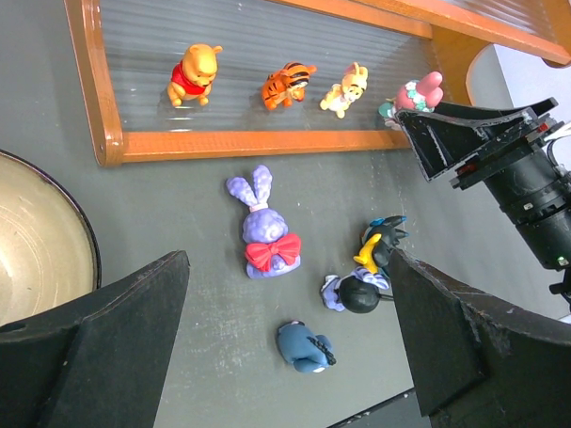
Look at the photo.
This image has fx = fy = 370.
Q: Measured from the camera, is the tan round bowl at (17, 240) farther than the small dark-blue toy at (306, 346)?
A: No
Q: how far is it the tan round bowl at (17, 240) to the purple bunny at (262, 228)
[centimetres] Round it.
A: 16
Q: Need depth of the purple bunny at (262, 228) from the camera. [centimetres] Round it.
A: 28
Q: depth of pixel (39, 279)
[centimetres] Round it.
A: 20
Q: Report the depth value at pixel (412, 273). [centimetres] Round it.
A: 12
Q: Estimate the camera's range to pixel (461, 388). [centimetres] Round it.
A: 9
Q: Of the two, pixel (176, 399) and pixel (286, 153), which is closest to the camera?
A: pixel (176, 399)
Q: If you stretched a string from pixel (39, 279) straight to the small dark-blue toy at (306, 346), how long would it be (centimetres)? Round it.
A: 18
